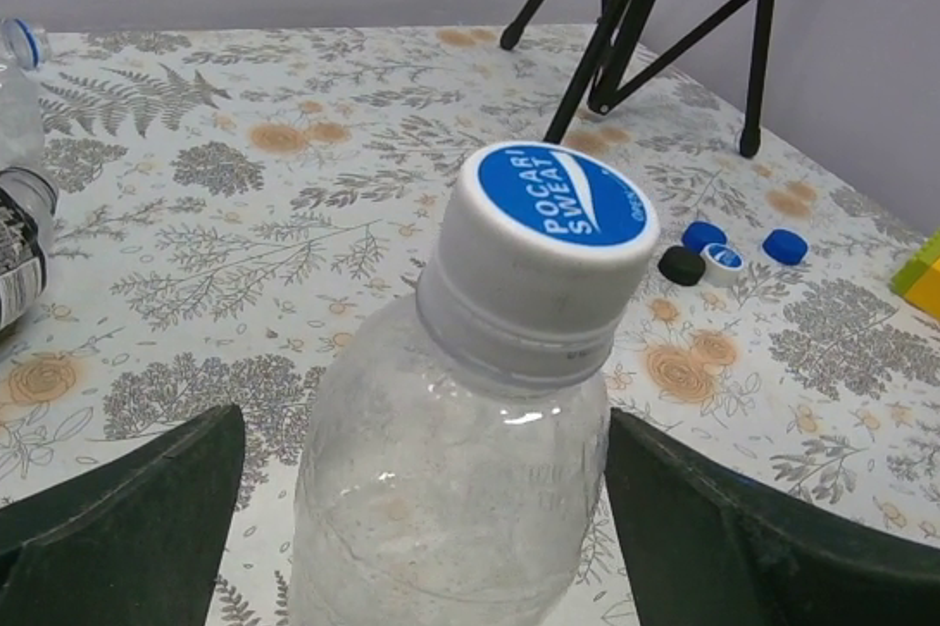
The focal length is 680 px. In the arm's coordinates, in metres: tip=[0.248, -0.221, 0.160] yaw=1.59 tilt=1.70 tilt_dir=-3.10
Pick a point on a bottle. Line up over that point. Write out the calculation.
Bottle: pixel (456, 442)
Spot straight below the gripper: (423, 426)
Gap right in the picture ≈ -0.003 m
Gap up in the picture ≈ -0.032 m
Picture right, in the arm's axes = (cos(yaw), sin(yaw)) = (cos(1.59), sin(1.59)) = (-0.019, 1.000)
Picture up, in the arm's axes = (-sin(yaw), cos(yaw)) = (-1.000, -0.019)
Move = gap right × picture right + gap up × picture up = -0.003 × (-0.019, 1.000) + (-0.032) × (-1.000, -0.019) = (0.032, -0.002) m
Target = tip + move = (0.248, -0.221) + (0.032, -0.002) = (0.280, -0.223) m
Distance to move = √(0.032² + (-0.002)²) = 0.032 m
Lined up to begin with (within 0.02 m)? 0.032 ≥ 0.02, so no
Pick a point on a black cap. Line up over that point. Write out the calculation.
Black cap: pixel (682, 268)
Spot straight below the gripper: (423, 426)
Gap right in the picture ≈ 0.200 m
Gap up in the picture ≈ 0.271 m
Picture right, in the arm's axes = (cos(yaw), sin(yaw)) = (cos(1.59), sin(1.59)) = (-0.019, 1.000)
Picture up, in the arm's axes = (-sin(yaw), cos(yaw)) = (-1.000, -0.019)
Move = gap right × picture right + gap up × picture up = 0.200 × (-0.019, 1.000) + 0.271 × (-1.000, -0.019) = (-0.275, 0.195) m
Target = tip + move = (0.248, -0.221) + (-0.275, 0.195) = (-0.027, -0.026) m
Distance to move = √((-0.275)² + 0.195²) = 0.337 m
Lined up to begin with (within 0.02 m)? 0.337 ≥ 0.02, so no
